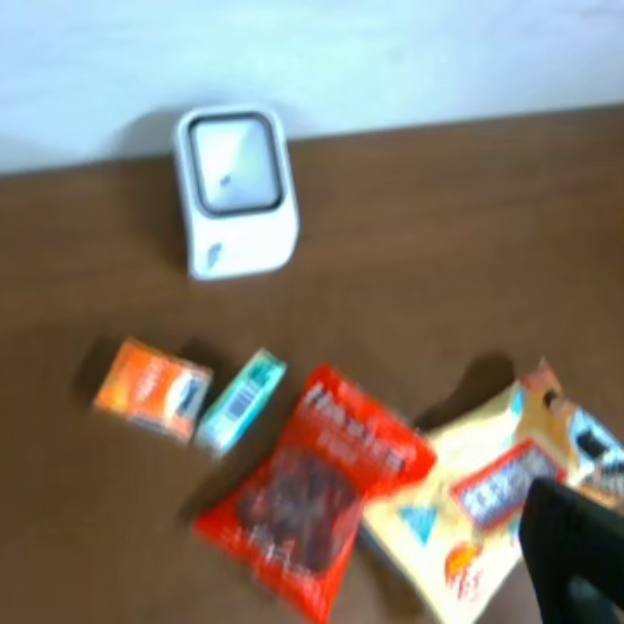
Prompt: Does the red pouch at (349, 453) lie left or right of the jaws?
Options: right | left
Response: right

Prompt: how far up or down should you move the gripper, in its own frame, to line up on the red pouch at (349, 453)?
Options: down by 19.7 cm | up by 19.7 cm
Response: down by 19.7 cm

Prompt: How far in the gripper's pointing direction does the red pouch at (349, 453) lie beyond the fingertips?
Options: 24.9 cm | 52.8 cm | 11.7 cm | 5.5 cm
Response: 24.9 cm

